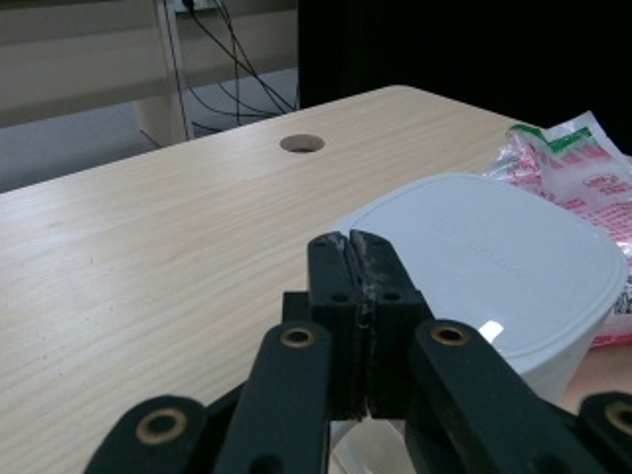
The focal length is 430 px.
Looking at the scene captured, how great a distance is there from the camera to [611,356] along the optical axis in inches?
9.60

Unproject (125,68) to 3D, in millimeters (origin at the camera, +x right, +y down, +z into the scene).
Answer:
(-647, -573, 1440)

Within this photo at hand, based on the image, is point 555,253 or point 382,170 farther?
point 382,170

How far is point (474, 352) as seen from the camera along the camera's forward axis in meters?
0.068

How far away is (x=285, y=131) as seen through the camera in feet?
1.634

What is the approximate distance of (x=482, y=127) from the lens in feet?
1.701

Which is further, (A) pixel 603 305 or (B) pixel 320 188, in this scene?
(B) pixel 320 188

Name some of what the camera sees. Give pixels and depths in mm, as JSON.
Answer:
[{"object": "grey lid", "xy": [486, 267], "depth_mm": 142}]

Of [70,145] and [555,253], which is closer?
[555,253]

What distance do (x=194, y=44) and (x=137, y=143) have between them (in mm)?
617

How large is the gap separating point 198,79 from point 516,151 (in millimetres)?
1465

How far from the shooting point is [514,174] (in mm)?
337

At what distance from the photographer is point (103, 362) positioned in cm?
23.3

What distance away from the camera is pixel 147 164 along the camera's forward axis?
426 millimetres

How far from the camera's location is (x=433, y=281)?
13.7 cm

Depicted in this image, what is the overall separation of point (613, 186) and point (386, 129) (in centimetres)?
26.1

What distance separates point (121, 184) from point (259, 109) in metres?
1.529

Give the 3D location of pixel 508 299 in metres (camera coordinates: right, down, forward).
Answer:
(0.056, 0.018, 0.125)
